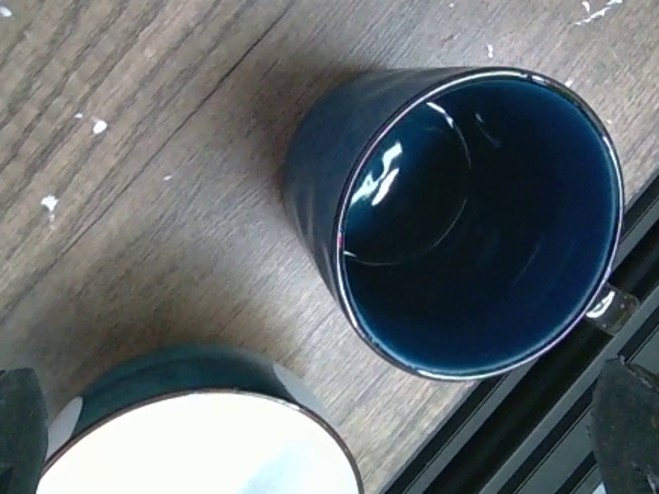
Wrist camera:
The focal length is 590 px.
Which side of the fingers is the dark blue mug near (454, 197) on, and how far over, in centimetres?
5.6 centimetres to the right.
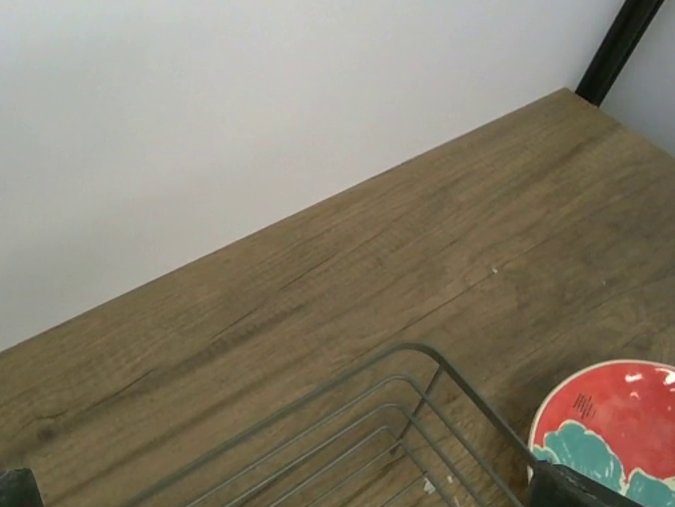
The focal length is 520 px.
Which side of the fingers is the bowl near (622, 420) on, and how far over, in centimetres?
26.7 centimetres to the right.
